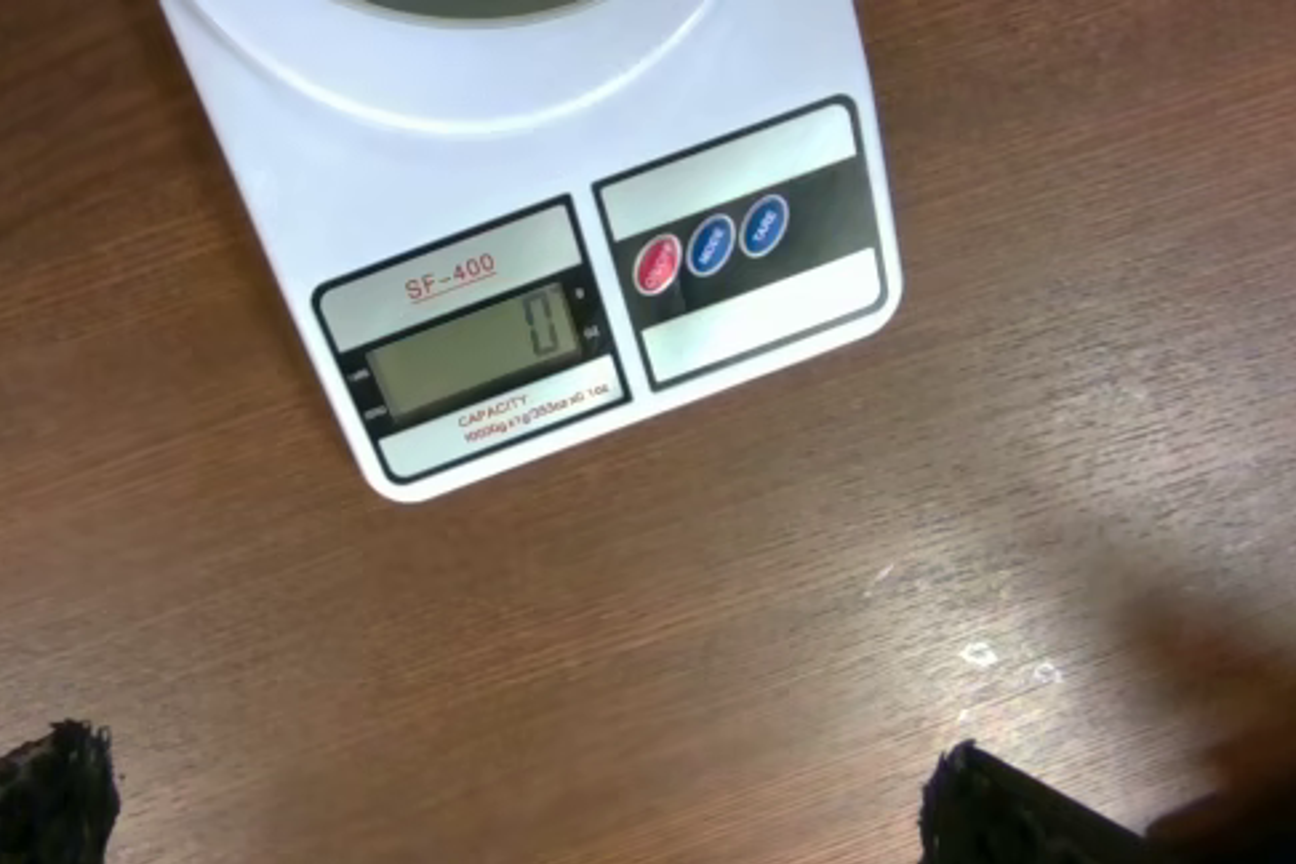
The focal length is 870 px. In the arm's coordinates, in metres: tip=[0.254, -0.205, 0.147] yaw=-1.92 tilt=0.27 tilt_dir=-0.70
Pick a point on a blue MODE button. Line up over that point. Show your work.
Blue MODE button: at (766, 217)
Where the gripper would land: (480, 486)
Error right in the image: about 0.072 m
Error up in the image: about 0.074 m
Image right, in the arm's axes = (cos(yaw), sin(yaw)) = (cos(-1.92), sin(-1.92)) = (-0.342, -0.940)
Image up, in the arm's axes = (-sin(yaw), cos(yaw)) = (0.940, -0.342)
Move = error right * image right + error up * image up = 0.072 * (-0.342, -0.940) + 0.074 * (0.940, -0.342) = (0.045, -0.093) m
Target = tip + move = (0.254, -0.205) + (0.045, -0.093) = (0.299, -0.298) m
Distance to move = sqrt(0.045^2 + (-0.093)^2) = 0.103 m
Lined up before the move (within 0.02 m)? 0.103 >= 0.02, so no
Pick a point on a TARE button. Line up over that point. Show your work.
TARE button: at (660, 254)
Where the gripper would land: (480, 486)
Error right in the image: about 0.045 m
Error up in the image: about 0.064 m
Image right, in the arm's axes = (cos(yaw), sin(yaw)) = (cos(-1.92), sin(-1.92)) = (-0.342, -0.940)
Image up, in the arm's axes = (-sin(yaw), cos(yaw)) = (0.940, -0.342)
Move = error right * image right + error up * image up = 0.045 * (-0.342, -0.940) + 0.064 * (0.940, -0.342) = (0.045, -0.064) m
Target = tip + move = (0.254, -0.205) + (0.045, -0.064) = (0.299, -0.269) m
Distance to move = sqrt(0.045^2 + (-0.064)^2) = 0.078 m
Lined up before the move (within 0.02 m)? 0.078 >= 0.02, so no
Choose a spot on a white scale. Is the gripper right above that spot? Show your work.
White scale: at (566, 185)
Where the gripper would land: (480, 486)
Error right in the image: about 0.021 m
Error up in the image: about 0.081 m
Image right, in the arm's axes = (cos(yaw), sin(yaw)) = (cos(-1.92), sin(-1.92)) = (-0.342, -0.940)
Image up, in the arm's axes = (-sin(yaw), cos(yaw)) = (0.940, -0.342)
Move = error right * image right + error up * image up = 0.021 * (-0.342, -0.940) + 0.081 * (0.940, -0.342) = (0.069, -0.047) m
Target = tip + move = (0.254, -0.205) + (0.069, -0.047) = (0.323, -0.252) m
Distance to move = sqrt(0.069^2 + (-0.047)^2) = 0.083 m
Lined up (within 0.02 m)? 0.083 >= 0.02, so no
